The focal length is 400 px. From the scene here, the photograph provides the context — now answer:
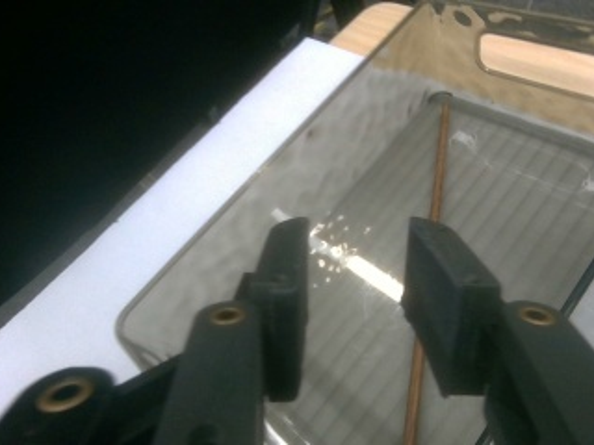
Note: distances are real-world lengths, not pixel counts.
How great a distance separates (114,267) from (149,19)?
60.5 cm

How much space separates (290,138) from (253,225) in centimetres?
5.3

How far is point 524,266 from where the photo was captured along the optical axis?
0.212 m

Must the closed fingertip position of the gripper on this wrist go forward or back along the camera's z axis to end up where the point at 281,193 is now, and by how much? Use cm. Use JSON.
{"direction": "forward", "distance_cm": 12.5}

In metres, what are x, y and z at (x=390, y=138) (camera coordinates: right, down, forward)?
(0.067, -0.060, 0.285)

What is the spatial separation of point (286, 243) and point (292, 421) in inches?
6.32

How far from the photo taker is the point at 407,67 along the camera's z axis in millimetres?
262

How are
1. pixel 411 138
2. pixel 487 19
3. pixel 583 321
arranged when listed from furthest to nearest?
pixel 411 138, pixel 487 19, pixel 583 321

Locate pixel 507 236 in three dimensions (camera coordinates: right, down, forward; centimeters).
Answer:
(12.1, 0.8, 22.4)

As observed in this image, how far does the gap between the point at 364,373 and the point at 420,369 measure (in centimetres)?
3.0

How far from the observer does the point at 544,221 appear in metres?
0.220

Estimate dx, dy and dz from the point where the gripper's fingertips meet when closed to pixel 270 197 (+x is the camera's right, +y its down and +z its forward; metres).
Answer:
(-0.030, -0.021, 0.121)

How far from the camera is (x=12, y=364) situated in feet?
1.016

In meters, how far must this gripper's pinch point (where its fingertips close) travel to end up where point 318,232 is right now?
0.159

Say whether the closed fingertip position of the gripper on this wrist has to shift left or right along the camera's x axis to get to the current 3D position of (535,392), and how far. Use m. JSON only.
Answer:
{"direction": "right", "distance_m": 0.017}

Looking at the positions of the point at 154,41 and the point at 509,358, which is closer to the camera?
the point at 509,358

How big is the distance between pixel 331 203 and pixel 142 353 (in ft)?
0.476

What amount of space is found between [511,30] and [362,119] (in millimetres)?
96

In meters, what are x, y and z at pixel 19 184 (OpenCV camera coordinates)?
(-0.511, -0.070, 0.772)

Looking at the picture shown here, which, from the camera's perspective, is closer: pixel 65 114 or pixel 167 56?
pixel 65 114

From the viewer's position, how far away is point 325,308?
0.242m

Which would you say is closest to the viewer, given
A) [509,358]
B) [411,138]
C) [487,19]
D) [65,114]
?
[509,358]

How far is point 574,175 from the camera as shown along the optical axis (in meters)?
0.227

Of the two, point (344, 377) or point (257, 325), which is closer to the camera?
point (257, 325)

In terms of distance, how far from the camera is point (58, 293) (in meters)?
0.331

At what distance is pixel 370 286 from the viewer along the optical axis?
239mm

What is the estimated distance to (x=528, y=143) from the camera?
24.9 cm
